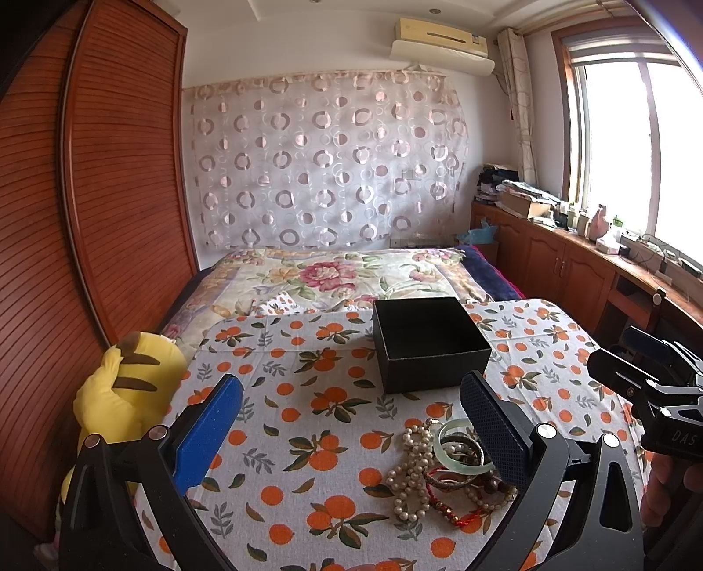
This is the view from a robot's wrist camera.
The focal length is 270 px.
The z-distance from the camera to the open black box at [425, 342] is 37.9 cm.
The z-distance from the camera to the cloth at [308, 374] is 33.7 cm.
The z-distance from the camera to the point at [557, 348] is 34.8 cm.
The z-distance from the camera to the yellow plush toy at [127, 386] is 37.6 cm.
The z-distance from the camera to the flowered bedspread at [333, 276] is 124.3 cm.
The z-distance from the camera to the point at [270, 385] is 31.7 cm.
